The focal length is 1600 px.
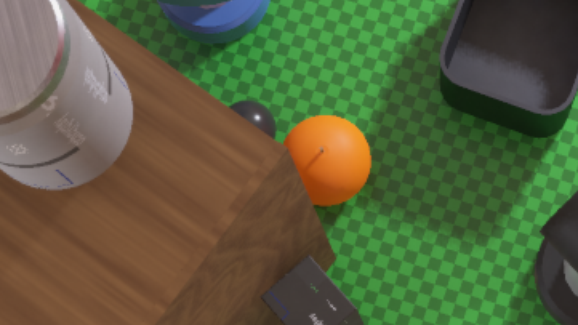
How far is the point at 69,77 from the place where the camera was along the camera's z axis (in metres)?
0.710

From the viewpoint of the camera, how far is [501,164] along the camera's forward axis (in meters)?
1.192

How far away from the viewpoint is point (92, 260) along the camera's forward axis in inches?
32.30

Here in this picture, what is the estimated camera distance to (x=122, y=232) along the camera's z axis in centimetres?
82.2

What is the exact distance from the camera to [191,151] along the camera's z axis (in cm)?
82.8

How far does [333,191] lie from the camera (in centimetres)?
115.0

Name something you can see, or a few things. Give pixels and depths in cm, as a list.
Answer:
- box (317, 314): 99.2 cm
- jar (15, 74): 69.3 cm
- bin (522, 36): 120.8 cm

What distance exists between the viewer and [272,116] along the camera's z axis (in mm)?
1189
